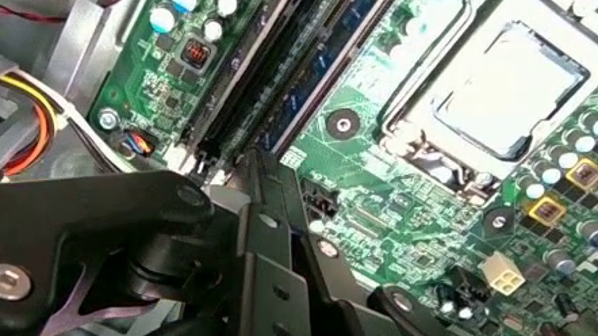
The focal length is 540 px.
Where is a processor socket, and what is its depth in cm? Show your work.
Position in the image: (514, 65)
Edge pixels: (436, 42), (559, 124)
Size in the image = √((559 - 436)² + (124 - 42)²) = 148 px
Actual size ≈ 5.2 cm
Depth = focal length × actual size / size in the image = 540 × 5.2 / 148 = 19.0 cm
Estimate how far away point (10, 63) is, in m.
0.173
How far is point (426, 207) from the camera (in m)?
0.208
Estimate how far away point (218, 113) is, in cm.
17.7
